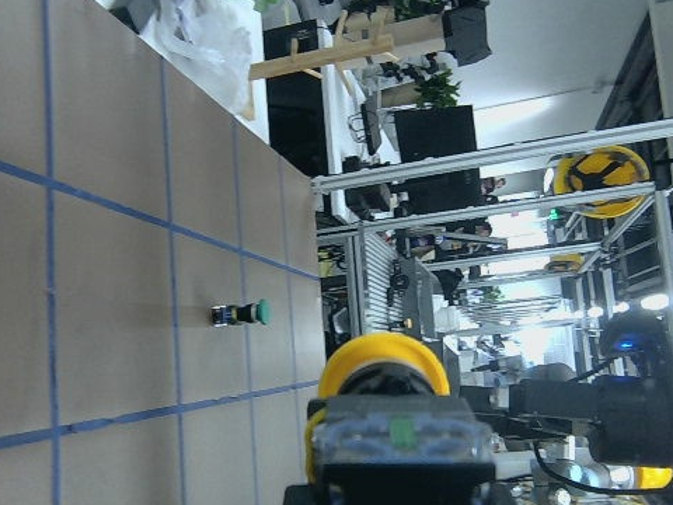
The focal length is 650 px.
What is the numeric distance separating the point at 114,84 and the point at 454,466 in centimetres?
76.6

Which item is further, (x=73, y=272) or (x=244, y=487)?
(x=244, y=487)

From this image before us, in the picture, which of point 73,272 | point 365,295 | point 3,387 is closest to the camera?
point 3,387

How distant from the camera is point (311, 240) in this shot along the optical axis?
5.105 ft

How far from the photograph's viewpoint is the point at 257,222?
121.5 cm

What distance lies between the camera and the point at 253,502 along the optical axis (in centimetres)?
101.6

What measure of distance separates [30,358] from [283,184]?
2.835ft

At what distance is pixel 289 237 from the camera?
138.5cm

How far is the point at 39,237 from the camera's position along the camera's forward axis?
62.3 cm

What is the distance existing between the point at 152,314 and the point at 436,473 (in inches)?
28.31

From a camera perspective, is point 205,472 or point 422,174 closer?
point 205,472

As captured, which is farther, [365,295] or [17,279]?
[365,295]

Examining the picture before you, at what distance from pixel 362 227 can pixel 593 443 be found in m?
1.630

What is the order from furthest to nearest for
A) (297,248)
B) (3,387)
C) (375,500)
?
1. (297,248)
2. (3,387)
3. (375,500)

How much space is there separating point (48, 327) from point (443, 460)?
1.877 feet

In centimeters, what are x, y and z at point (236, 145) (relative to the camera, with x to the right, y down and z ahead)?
(-17.6, -18.8, 116.0)

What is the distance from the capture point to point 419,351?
189 mm

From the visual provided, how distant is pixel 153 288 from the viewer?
81.4cm

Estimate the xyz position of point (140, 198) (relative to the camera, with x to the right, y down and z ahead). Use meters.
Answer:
(-0.243, -0.067, 0.817)

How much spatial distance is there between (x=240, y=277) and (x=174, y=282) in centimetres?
22.9

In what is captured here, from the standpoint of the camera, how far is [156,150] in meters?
0.871

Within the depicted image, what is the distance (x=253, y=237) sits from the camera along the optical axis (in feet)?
3.868

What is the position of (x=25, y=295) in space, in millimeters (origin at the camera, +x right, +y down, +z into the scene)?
(-283, 39, 594)
